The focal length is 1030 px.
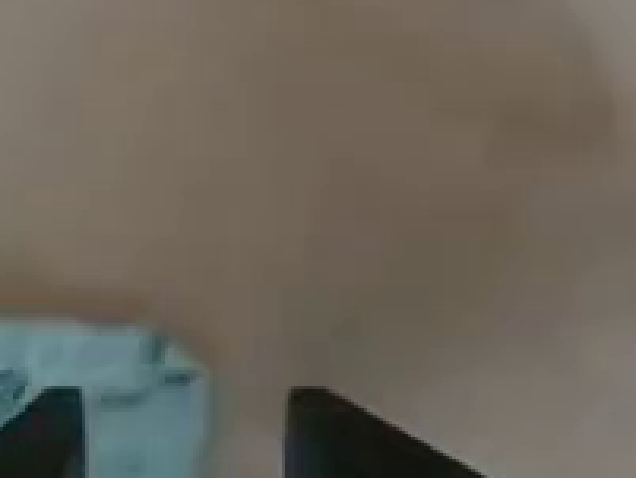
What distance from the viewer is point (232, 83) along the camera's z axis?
11.2 centimetres

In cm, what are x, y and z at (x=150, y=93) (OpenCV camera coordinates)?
(-1.9, -1.6, 11.2)

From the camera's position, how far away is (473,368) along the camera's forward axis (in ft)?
0.407

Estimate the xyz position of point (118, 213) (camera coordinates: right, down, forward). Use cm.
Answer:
(-2.3, -0.3, 11.7)

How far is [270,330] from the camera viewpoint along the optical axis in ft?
0.402

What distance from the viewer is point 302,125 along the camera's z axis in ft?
0.372

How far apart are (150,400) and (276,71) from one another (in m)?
0.041

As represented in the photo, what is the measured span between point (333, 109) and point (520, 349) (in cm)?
3.5

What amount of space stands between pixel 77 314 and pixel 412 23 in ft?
0.165

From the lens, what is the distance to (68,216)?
11.7cm

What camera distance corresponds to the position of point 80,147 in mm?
114

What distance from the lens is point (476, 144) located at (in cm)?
11.4

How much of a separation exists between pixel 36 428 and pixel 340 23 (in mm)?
52

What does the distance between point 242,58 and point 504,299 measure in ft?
0.130

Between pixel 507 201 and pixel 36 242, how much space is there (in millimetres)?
53

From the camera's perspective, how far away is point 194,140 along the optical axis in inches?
4.49

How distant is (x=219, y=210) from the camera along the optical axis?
117mm

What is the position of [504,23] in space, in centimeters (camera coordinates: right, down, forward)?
(1.8, -2.2, 11.0)
